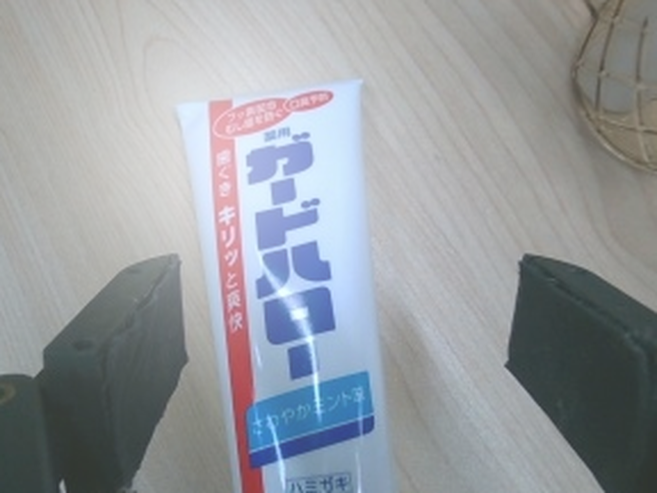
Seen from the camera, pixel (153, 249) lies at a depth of 157 mm.
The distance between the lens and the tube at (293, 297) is 127 mm.
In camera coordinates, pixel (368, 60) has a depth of 177 mm.
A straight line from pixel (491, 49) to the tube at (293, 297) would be 120 mm long.
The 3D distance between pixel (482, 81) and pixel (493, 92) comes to 6 mm.
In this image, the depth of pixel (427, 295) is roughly 158 mm.
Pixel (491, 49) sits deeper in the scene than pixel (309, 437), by 64 mm.
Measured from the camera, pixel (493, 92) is 176 mm away.
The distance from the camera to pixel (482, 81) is 177 mm.
